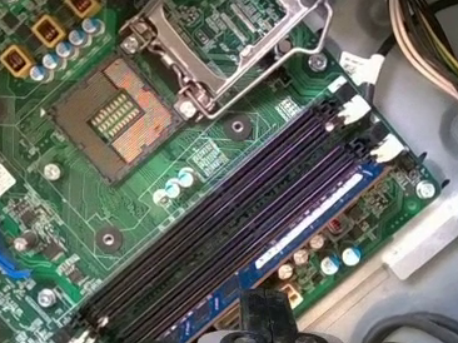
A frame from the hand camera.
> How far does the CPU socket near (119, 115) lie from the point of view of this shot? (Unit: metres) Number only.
0.212
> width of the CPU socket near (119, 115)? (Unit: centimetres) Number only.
4.0
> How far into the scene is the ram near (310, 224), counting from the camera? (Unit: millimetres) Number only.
186
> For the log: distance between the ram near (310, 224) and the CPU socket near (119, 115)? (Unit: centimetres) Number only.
9.3
